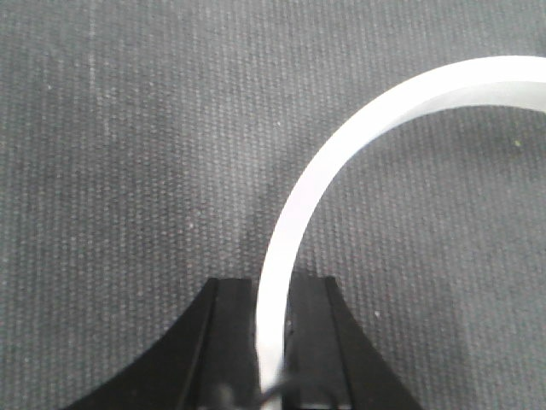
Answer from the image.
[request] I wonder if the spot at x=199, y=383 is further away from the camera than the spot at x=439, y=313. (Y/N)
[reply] N
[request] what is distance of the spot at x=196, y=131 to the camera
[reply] Approx. 13.3cm
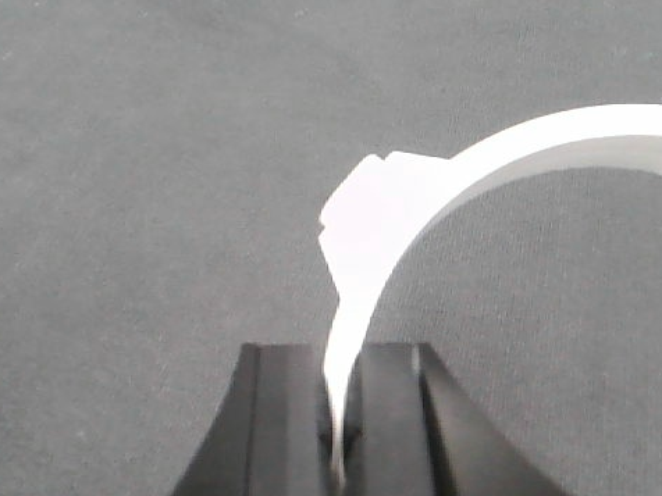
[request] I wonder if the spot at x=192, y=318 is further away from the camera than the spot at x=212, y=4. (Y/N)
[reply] N
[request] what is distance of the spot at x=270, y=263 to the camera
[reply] Approx. 40.9cm
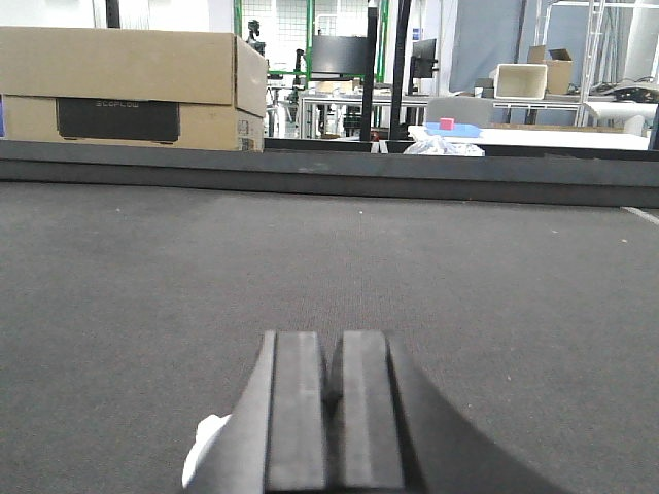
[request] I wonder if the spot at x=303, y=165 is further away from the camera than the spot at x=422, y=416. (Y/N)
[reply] Y
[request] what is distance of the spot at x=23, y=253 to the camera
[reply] Approx. 65.5cm
